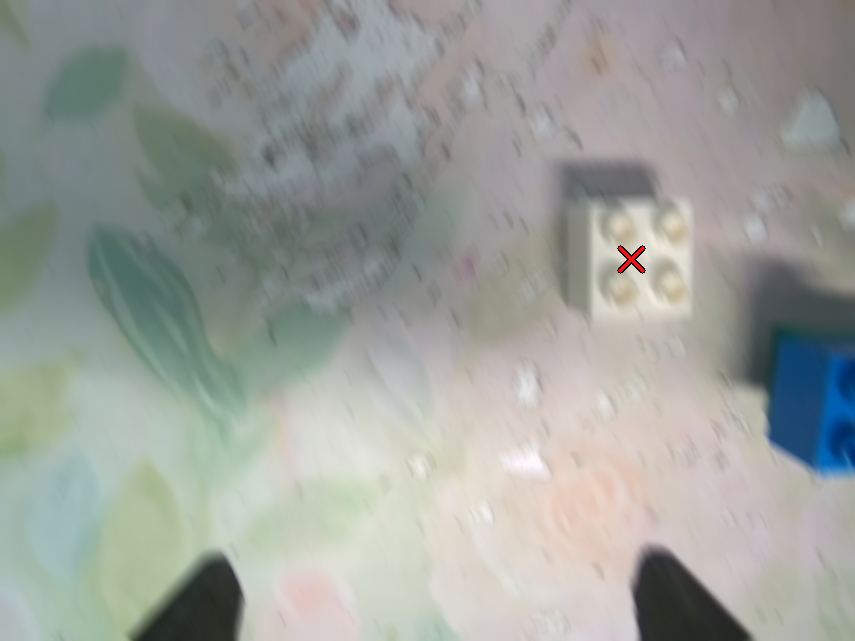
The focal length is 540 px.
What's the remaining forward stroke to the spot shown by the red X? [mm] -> 76 mm or so.
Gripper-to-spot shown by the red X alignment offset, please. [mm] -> Shift 56 mm to the right and 16 mm up.
